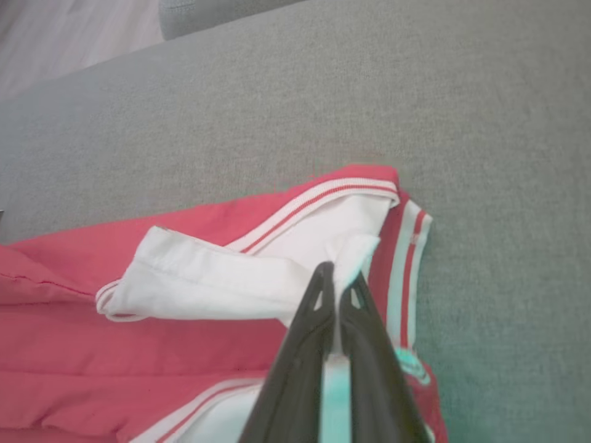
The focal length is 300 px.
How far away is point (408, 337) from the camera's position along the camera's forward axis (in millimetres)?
141

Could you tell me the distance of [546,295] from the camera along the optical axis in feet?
0.426

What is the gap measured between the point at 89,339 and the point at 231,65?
234 mm

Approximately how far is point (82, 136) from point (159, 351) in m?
0.222

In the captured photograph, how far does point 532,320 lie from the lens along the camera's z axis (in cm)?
12.8

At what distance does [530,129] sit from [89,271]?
0.949 feet

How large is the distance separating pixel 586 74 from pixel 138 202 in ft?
1.022

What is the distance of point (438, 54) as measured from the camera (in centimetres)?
21.2

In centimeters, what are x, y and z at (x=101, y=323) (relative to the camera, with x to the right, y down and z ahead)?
(-12.3, 6.5, 20.2)

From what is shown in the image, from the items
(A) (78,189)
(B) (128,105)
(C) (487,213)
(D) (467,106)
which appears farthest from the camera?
(B) (128,105)

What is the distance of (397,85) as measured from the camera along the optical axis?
209 millimetres

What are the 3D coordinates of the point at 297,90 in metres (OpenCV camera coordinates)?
(0.002, -0.097, 0.234)

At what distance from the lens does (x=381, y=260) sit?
0.496ft

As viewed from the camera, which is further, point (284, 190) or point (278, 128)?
point (278, 128)

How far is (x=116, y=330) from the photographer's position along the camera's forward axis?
196 mm

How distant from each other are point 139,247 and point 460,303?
15.5 centimetres

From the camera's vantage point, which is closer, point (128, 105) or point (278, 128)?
point (278, 128)

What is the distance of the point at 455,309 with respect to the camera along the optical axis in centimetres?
14.1

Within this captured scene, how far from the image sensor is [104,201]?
0.809ft

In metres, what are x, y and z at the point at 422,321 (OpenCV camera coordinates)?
(0.064, 0.051, 0.144)

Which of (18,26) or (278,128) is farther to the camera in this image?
(18,26)

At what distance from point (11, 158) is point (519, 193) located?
442 mm

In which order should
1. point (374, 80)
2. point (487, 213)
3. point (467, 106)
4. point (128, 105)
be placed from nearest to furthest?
1. point (487, 213)
2. point (467, 106)
3. point (374, 80)
4. point (128, 105)
